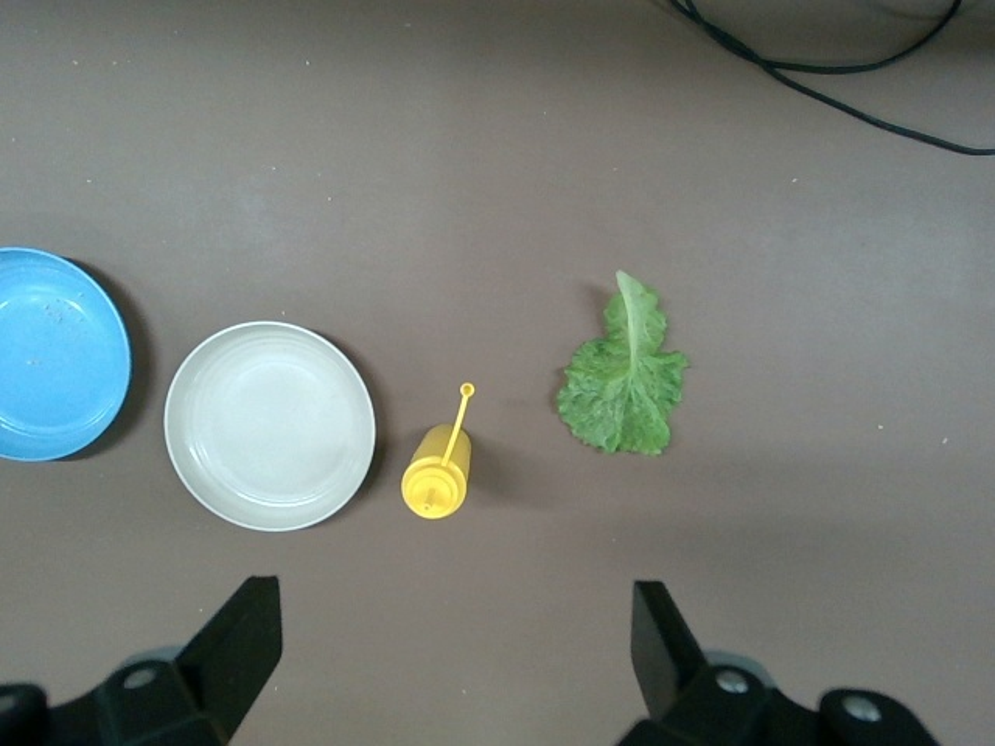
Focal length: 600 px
Operator: In the camera's view, which way, right or left, should the lettuce leaf be pushed to move it toward the gripper?
[a] left
[b] right
Robot: a
Operator: Suppose a robot labels objects in order along a horizontal pass, and the lettuce leaf gets a later label than the yellow squeeze bottle near [432, 482]. Did it start at the left or right?
[a] left
[b] right
Robot: a
